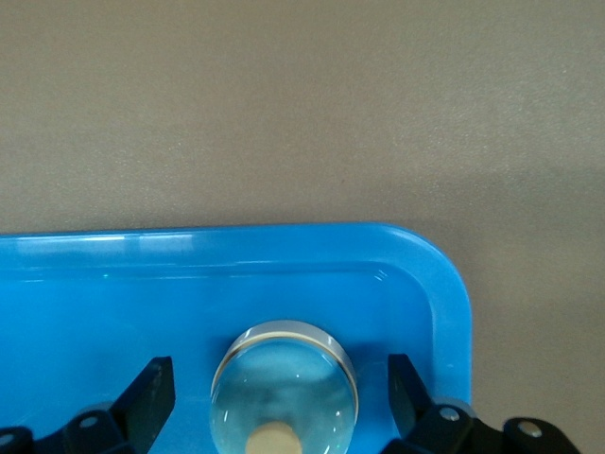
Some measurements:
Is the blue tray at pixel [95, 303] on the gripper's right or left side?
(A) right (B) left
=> B
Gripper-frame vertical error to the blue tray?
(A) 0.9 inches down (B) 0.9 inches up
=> B
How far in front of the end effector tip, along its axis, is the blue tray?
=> 0.4 inches.
